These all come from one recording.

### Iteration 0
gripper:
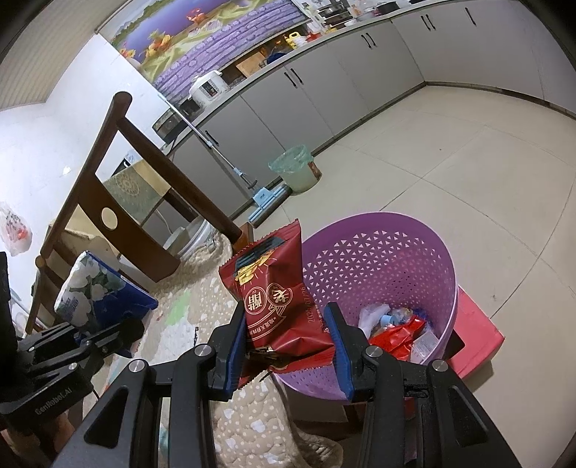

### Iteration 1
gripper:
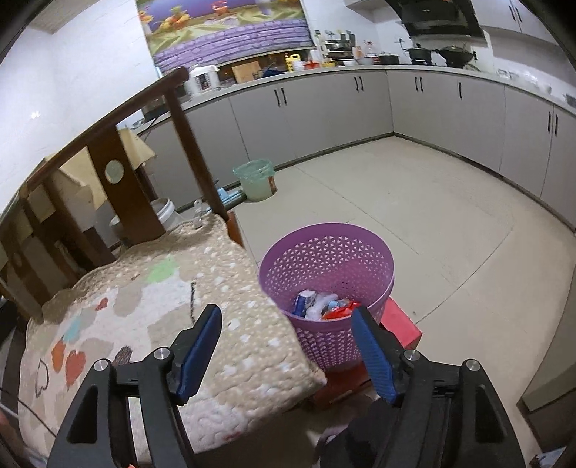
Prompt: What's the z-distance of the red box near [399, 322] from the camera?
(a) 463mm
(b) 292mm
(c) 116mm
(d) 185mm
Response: a

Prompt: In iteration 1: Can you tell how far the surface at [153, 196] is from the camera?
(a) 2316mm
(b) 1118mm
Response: b

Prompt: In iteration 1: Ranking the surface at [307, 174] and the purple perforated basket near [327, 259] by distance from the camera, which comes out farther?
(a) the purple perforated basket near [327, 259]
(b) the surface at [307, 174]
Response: b

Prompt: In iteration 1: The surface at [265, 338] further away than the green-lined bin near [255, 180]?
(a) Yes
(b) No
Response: b

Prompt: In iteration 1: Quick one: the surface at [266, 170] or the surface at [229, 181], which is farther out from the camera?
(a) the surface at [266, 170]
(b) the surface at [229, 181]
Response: b

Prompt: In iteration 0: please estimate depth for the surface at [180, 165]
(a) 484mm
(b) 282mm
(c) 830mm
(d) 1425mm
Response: d

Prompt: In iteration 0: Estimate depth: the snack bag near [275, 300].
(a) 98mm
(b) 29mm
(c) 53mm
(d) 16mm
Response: a

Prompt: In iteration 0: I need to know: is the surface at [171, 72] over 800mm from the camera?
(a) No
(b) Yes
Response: b

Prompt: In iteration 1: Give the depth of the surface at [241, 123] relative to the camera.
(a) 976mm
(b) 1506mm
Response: b

